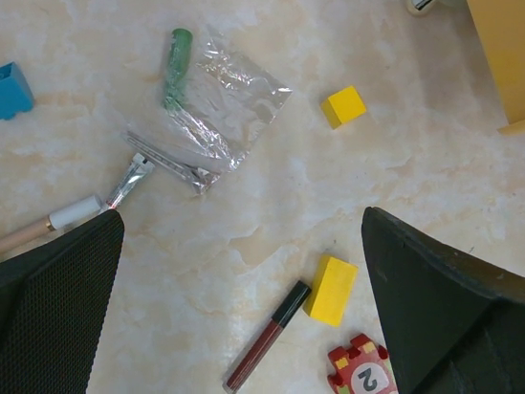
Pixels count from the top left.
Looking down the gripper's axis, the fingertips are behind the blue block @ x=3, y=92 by 17.1cm.
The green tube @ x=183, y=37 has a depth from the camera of 34.9cm.
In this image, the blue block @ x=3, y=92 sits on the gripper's left.
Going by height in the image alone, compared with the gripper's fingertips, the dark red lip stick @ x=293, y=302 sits lower.
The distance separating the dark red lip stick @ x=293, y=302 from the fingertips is 20.8cm.
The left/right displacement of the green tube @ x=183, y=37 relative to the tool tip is 5.0cm left.
